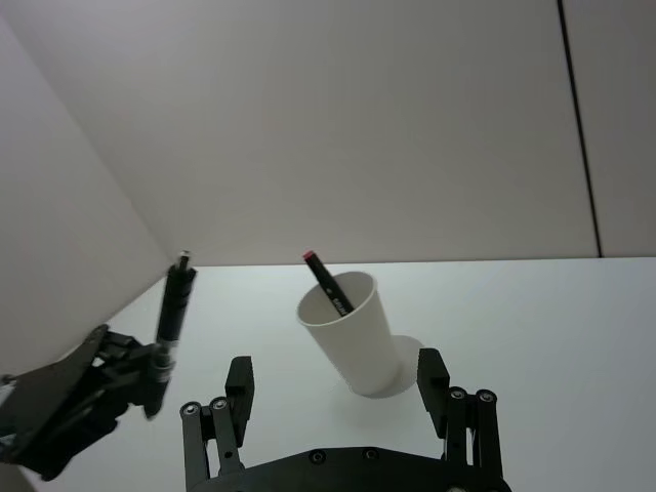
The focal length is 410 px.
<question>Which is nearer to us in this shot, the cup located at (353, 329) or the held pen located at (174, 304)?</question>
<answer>held pen</answer>
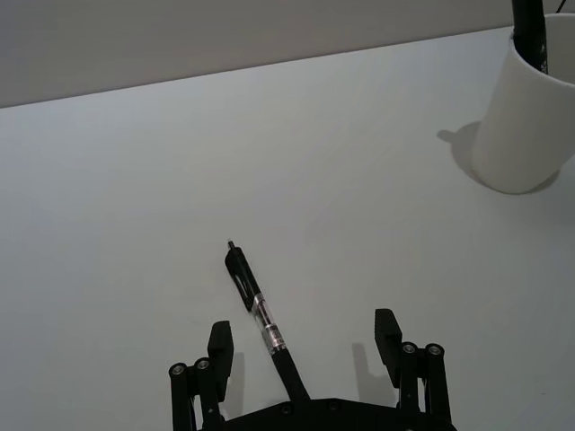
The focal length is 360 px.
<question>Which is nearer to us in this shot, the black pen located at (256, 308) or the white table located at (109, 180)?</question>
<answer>black pen</answer>
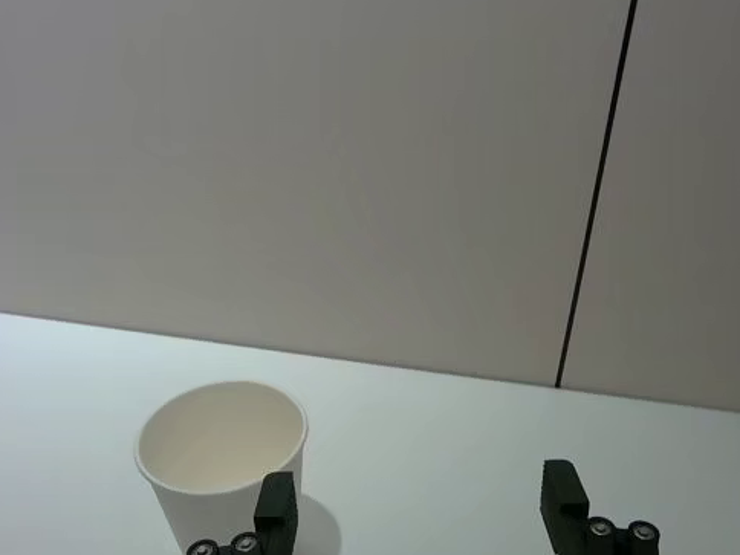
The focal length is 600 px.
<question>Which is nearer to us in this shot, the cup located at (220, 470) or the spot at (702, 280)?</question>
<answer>cup located at (220, 470)</answer>
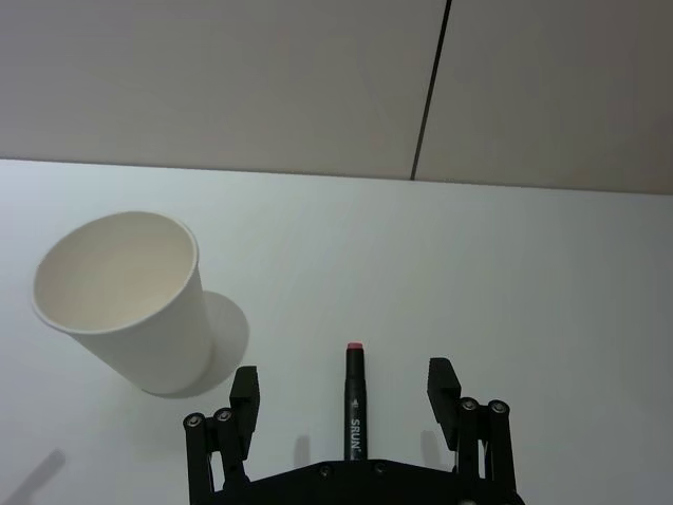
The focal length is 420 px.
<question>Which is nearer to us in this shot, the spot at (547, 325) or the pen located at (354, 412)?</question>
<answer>pen located at (354, 412)</answer>
